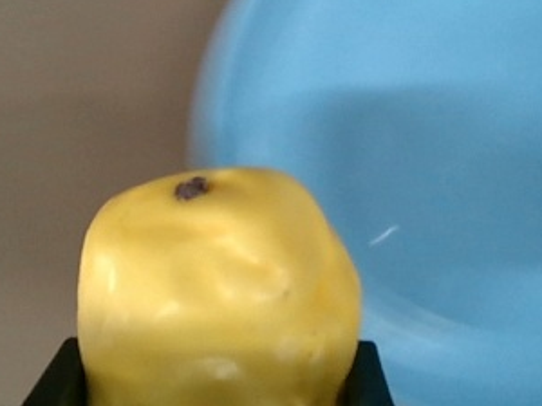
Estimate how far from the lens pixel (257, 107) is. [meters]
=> about 0.202 meters
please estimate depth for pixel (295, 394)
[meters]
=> about 0.139 meters
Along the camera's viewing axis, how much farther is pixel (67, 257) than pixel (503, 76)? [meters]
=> about 0.069 meters
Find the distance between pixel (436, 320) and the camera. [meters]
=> about 0.236 meters
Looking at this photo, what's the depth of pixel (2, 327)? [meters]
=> about 0.285 meters
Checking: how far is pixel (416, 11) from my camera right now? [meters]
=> about 0.186 meters
